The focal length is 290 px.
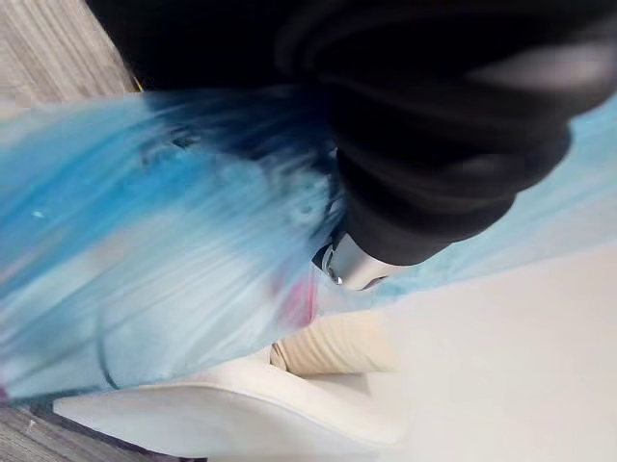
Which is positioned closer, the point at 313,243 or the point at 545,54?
the point at 545,54

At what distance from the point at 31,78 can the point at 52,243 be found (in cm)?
100.2

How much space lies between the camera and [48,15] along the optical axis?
0.814 meters

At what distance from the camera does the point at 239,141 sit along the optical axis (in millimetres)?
97

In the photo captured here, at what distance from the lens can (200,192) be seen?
11.4cm

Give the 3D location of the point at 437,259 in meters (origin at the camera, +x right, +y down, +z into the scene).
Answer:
(0.058, 0.009, 0.143)

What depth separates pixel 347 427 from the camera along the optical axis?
0.582 m

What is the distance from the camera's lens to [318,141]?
9.7 cm

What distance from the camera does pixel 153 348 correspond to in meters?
0.143

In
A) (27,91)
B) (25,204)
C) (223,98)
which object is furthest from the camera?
(27,91)

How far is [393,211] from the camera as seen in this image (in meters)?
0.065

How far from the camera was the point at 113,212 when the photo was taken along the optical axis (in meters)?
0.101

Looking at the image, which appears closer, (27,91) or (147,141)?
(147,141)

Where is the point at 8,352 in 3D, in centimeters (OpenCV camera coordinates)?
(-14.5, 5.2, 13.4)

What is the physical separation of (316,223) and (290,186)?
0.019 meters

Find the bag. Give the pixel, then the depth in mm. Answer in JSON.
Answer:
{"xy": [173, 241], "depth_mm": 118}

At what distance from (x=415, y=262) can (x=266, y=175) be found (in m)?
0.062

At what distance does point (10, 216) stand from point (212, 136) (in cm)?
7.1
